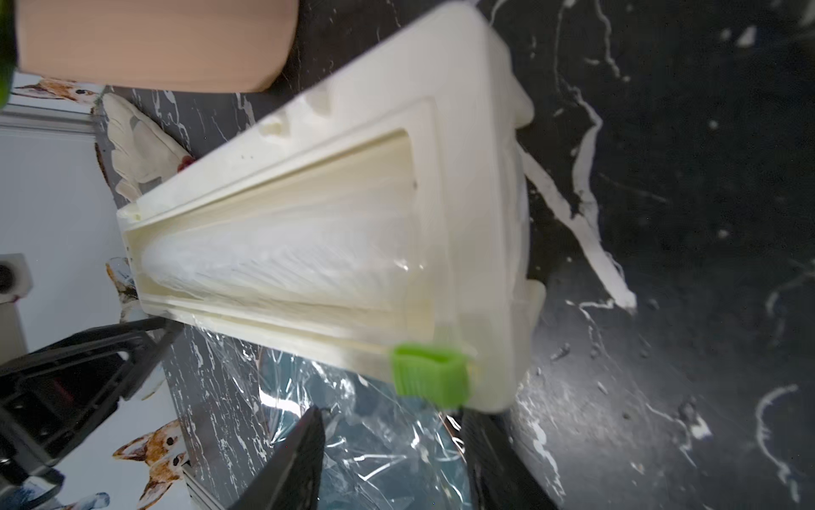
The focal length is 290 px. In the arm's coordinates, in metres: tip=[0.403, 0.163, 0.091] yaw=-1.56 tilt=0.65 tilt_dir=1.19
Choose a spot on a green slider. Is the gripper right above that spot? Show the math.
Green slider: pixel (430, 375)
Where the gripper would land: (480, 328)
Offset right in the picture ~ 0.015 m, ignoring height (the point only appears left of the landing spot because of the viewpoint)
Offset up in the picture ~ 0.025 m, ignoring height (the point only appears below the landing spot because of the viewpoint)
Picture right, in the arm's axes = (cos(yaw), sin(yaw)) = (cos(-1.56), sin(-1.56)) = (0.011, -1.000)
Picture up, in the arm's axes = (-sin(yaw), cos(yaw)) = (1.000, 0.011)
Move = offset right * picture right + offset up * picture up = 0.015 * (0.011, -1.000) + 0.025 * (1.000, 0.011) = (0.025, -0.015) m
New position = tip + move = (0.403, 0.163) + (0.025, -0.015) = (0.428, 0.148) m
Length of the move = sqrt(0.025**2 + (-0.015)**2) = 0.029 m
Lined up (within 0.02 m)? 0.029 >= 0.02, so no
